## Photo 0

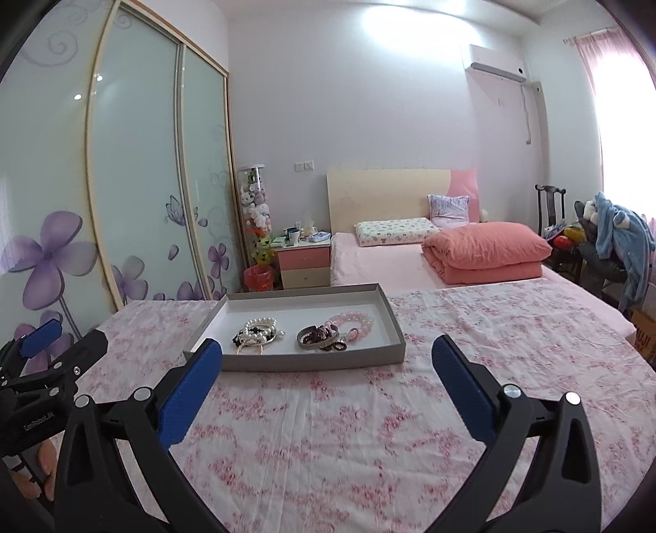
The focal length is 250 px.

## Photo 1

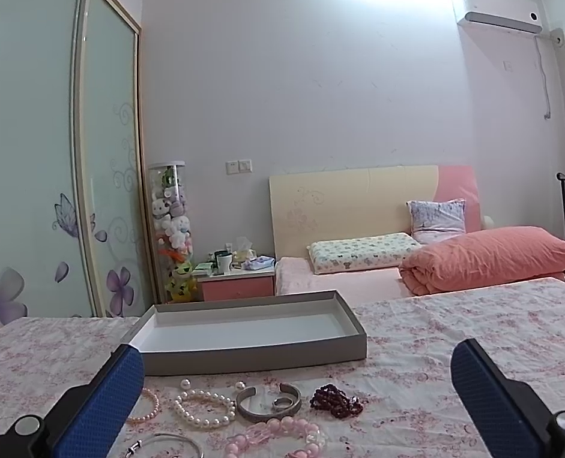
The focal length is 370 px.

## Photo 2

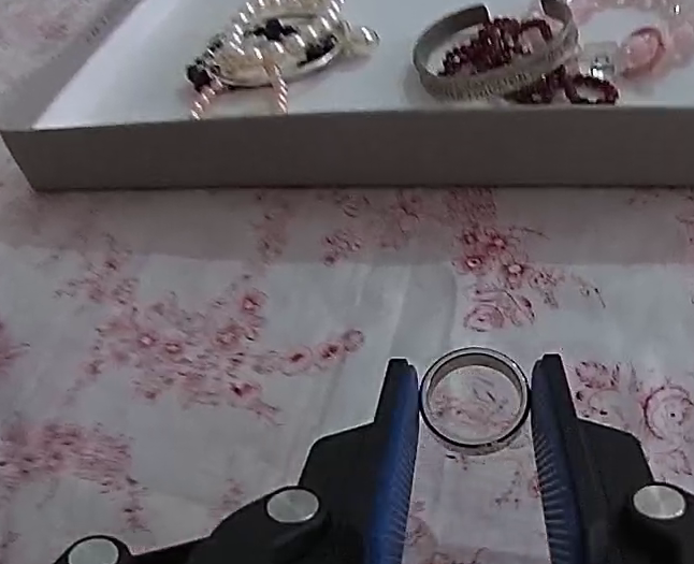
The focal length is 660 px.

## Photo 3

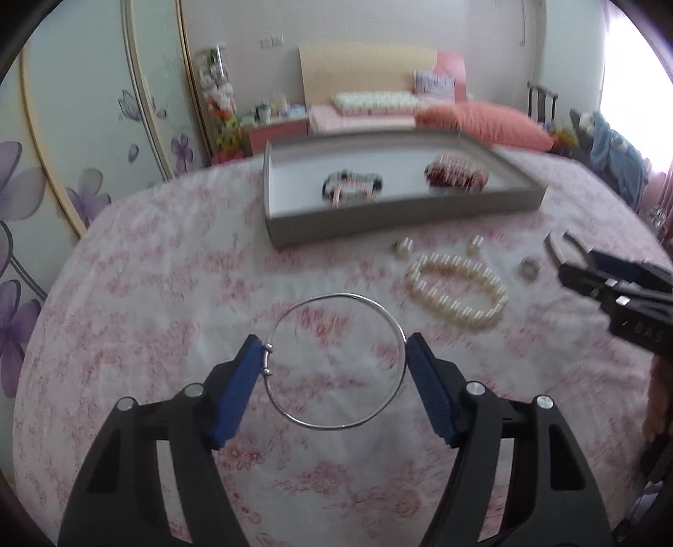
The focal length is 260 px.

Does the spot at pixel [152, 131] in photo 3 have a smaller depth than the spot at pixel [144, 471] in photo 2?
No.
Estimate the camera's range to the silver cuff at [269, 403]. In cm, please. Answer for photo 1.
35.5
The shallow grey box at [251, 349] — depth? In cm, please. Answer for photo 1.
42.0
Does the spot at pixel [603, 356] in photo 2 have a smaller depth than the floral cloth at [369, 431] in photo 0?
Yes.
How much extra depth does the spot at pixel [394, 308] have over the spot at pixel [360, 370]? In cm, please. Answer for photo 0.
14.9
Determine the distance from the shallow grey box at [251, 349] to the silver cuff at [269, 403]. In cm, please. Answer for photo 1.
7.9
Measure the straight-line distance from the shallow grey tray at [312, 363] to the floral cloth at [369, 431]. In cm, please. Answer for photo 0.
12.3
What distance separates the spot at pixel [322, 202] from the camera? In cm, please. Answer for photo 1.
243.1
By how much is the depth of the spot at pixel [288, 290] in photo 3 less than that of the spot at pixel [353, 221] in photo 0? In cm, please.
207.0
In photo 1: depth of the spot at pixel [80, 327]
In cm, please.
61.5
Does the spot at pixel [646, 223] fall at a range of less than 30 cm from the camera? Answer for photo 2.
Yes.
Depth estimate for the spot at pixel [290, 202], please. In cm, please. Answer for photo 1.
243.0
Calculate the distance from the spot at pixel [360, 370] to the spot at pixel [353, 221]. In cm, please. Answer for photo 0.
202.1
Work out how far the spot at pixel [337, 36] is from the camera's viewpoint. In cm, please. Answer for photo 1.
240.2
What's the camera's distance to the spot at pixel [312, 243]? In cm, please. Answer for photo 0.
207.4
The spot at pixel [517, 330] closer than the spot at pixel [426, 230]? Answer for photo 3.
Yes.
